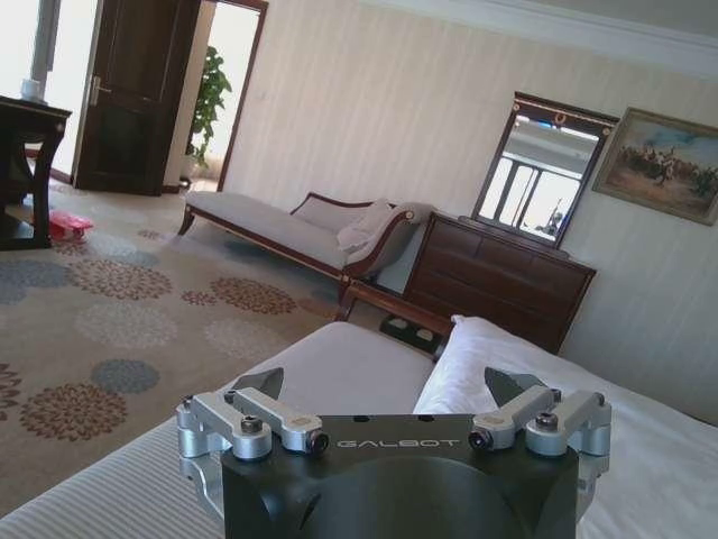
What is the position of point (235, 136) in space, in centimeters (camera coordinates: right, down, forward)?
(-119.5, -132.8, 420.2)

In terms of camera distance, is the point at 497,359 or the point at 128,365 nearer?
the point at 497,359

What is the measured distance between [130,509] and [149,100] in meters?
4.40

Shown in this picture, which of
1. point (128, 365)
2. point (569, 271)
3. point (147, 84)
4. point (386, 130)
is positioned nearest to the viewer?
point (128, 365)

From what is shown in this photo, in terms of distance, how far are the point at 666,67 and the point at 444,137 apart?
5.066 feet

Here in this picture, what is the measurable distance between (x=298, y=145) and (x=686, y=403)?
3693 millimetres

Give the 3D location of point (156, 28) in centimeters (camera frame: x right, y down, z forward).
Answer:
(-186.2, -225.8, 400.3)

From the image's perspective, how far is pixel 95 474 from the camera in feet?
2.45

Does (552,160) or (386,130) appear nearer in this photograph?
(552,160)

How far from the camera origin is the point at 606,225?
322.4cm

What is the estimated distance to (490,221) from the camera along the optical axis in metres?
3.47

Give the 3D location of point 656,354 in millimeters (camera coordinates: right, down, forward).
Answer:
(2175, 576, 3212)

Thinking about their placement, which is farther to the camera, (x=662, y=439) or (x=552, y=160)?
(x=552, y=160)

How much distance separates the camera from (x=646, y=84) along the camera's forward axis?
3025 millimetres

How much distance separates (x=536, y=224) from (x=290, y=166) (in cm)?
219.2

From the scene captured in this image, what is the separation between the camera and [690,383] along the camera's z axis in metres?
3.16

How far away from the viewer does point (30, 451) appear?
126.8 centimetres

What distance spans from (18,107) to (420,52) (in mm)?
2728

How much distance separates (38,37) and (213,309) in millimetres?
3489

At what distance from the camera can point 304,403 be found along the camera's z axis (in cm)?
113.8

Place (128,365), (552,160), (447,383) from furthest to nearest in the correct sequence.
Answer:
(552,160) > (128,365) > (447,383)

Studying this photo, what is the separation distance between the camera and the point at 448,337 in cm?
169.7

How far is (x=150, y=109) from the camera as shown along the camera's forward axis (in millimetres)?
4269
